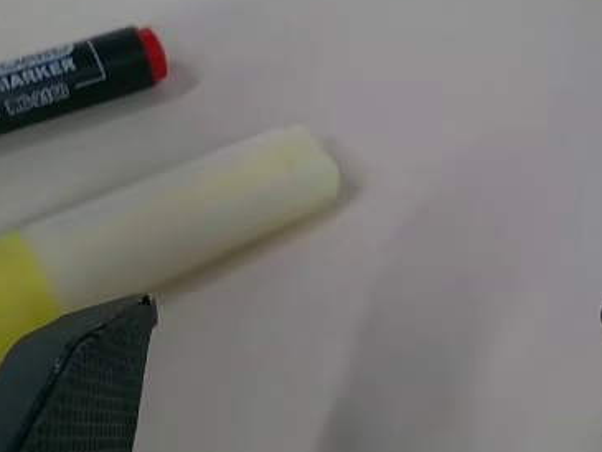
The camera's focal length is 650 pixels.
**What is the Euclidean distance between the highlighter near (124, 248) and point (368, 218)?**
0.064 meters.

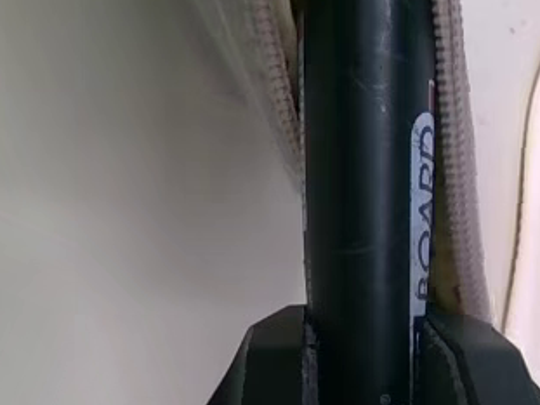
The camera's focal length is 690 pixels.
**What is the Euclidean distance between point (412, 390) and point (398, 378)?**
0.003 meters.

